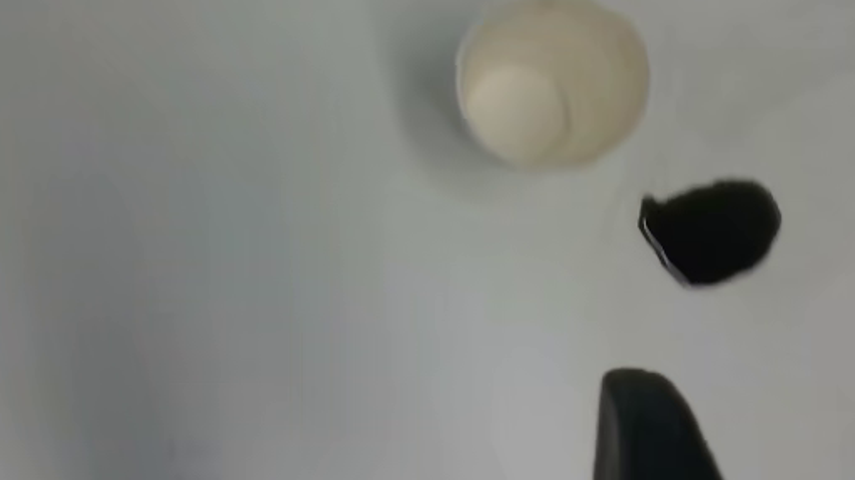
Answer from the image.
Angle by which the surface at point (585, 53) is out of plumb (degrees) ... 30
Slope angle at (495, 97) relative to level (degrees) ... 10
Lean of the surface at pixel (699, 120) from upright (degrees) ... 90
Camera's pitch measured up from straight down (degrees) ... 6
